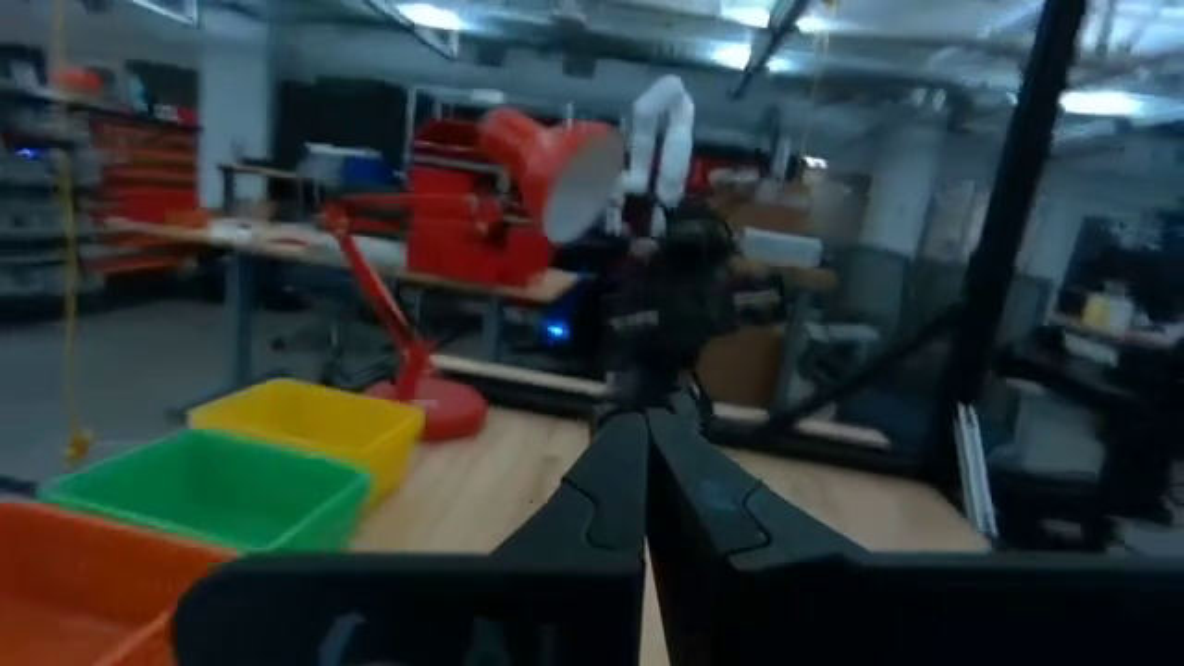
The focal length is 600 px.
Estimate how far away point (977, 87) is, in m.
3.712
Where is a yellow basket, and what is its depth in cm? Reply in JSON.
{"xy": [346, 426], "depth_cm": 56.0}
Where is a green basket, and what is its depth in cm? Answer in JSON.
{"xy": [241, 493], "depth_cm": 44.1}
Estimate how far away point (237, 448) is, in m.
0.438
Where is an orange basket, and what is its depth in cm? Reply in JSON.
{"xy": [97, 576], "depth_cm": 32.2}
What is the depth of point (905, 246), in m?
3.580
